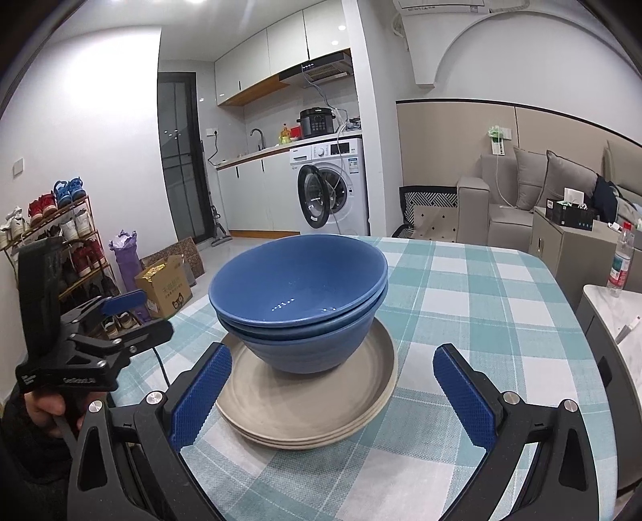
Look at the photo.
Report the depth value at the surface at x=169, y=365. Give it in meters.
0.282 meters
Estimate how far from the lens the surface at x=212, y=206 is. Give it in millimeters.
2466 millimeters
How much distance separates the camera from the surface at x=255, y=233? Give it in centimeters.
253.8 centimeters
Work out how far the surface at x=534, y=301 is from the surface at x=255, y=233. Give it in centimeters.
256.6 centimeters
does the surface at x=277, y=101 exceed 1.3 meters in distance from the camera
Yes
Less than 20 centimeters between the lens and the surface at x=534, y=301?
No
